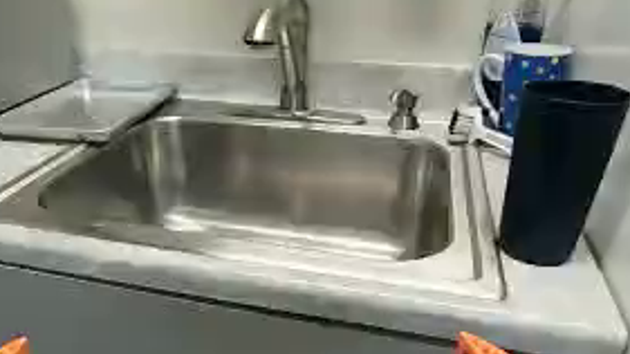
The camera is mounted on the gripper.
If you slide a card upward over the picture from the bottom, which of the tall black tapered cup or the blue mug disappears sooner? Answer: The tall black tapered cup.
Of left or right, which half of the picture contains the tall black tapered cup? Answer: Right.
